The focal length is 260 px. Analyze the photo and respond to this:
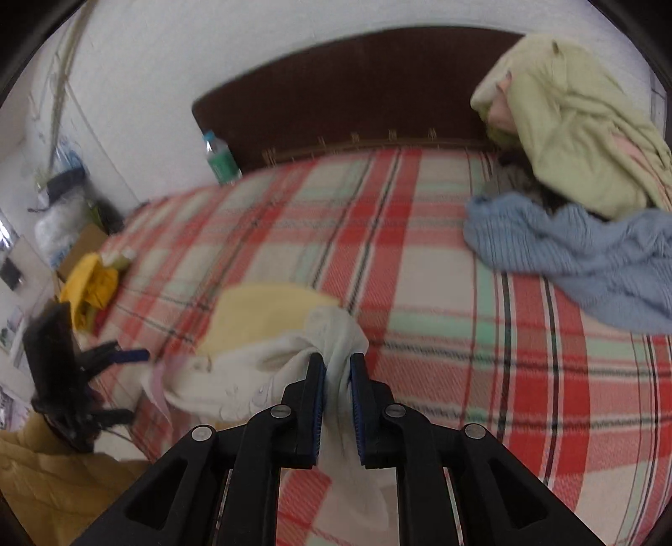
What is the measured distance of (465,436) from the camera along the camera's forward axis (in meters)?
0.060

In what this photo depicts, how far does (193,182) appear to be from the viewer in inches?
27.22

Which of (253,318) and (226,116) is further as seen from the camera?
(226,116)

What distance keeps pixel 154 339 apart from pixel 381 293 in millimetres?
342

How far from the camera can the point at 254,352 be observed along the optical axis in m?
0.207

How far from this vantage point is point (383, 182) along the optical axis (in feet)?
1.173

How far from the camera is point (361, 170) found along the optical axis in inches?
15.68

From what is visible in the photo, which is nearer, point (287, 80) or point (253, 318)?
point (253, 318)

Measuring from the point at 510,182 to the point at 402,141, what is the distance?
0.245 meters

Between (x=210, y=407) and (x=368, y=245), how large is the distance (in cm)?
23.8

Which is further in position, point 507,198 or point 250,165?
point 250,165

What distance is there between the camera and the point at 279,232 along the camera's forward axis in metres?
0.361

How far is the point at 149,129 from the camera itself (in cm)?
52.8

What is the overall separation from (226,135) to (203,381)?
568 mm

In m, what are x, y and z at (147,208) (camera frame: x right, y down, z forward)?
(-0.743, -0.337, 0.767)

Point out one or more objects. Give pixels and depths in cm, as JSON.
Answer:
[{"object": "garment", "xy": [269, 357], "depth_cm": 19.9}]

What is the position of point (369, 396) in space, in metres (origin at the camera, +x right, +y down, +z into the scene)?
(0.011, 0.036, 0.086)

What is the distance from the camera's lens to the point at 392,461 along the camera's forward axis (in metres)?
0.063
